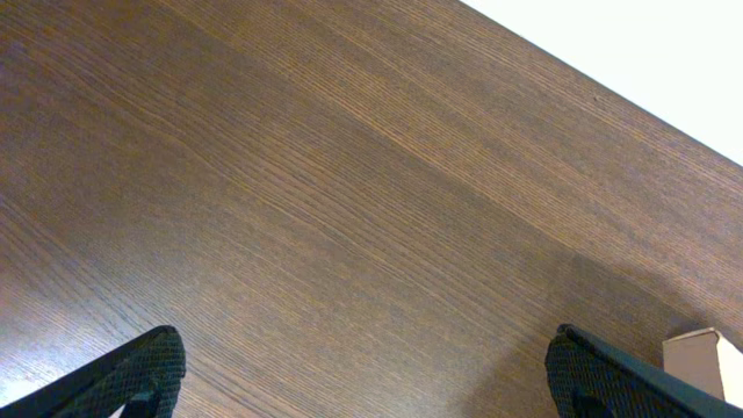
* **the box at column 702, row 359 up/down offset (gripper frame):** down 0.178 meters
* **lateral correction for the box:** right 0.277 meters
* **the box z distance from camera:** 0.314 meters
